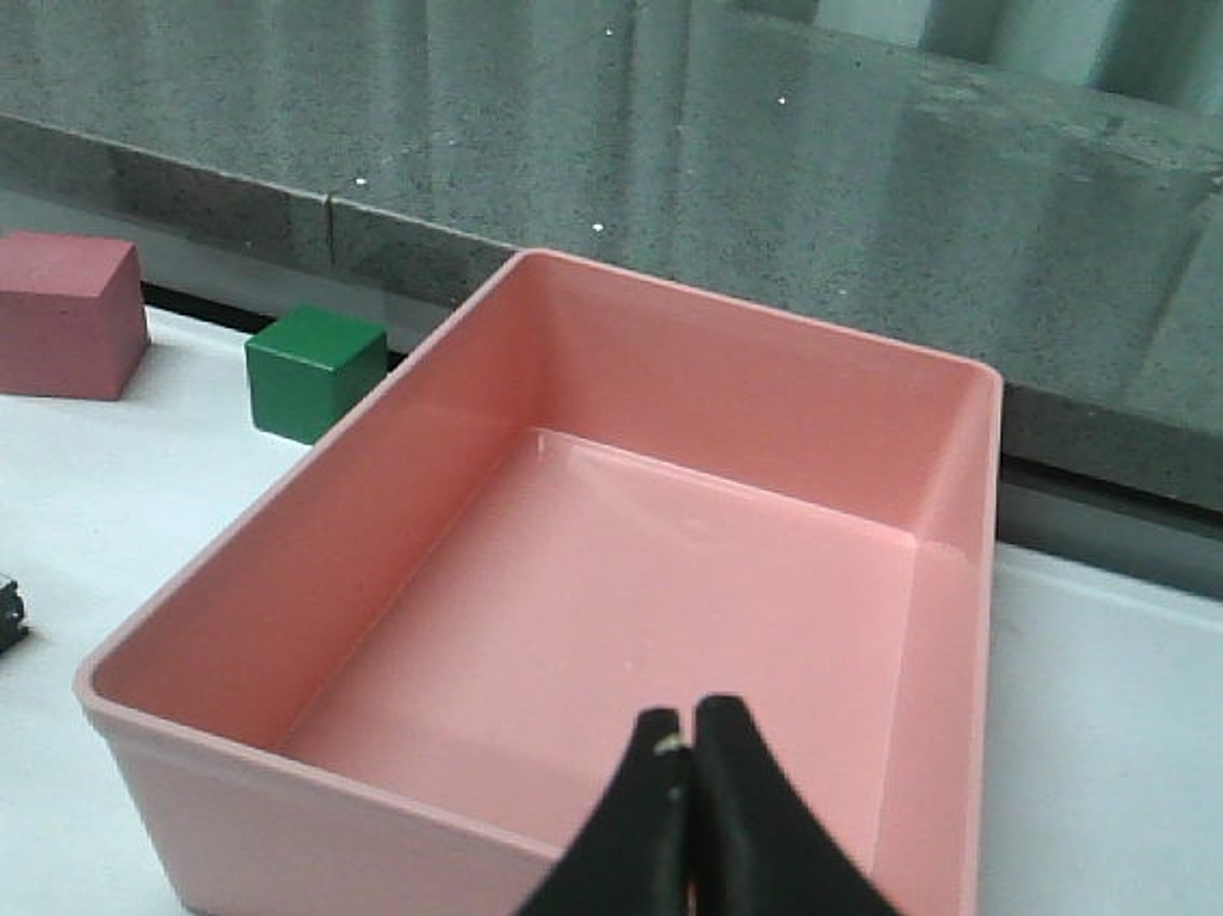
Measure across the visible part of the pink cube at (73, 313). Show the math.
Actual span ≈ 8.1 cm
Opposite edges: (73, 236), (73, 396)
Span in the image = 396 - 236 = 160 px
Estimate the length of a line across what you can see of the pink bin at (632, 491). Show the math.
Actual span ≈ 25.3 cm
Opposite edges: (149, 601), (987, 643)
Span in the image = √((987 - 149)² + (643 - 601)²) = 839 px
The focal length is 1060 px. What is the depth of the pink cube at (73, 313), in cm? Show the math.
Distance from the camera = focal length · actual span / span in the image = 1060 · 8.1 / 160 = 53.7 cm
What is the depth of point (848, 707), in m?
0.443
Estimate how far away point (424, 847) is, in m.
0.269
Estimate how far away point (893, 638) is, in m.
0.481
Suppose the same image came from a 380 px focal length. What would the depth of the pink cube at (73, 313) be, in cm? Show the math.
Distance from the camera = focal length · actual span / span in the image = 380 · 8.1 / 160 = 19.2 cm
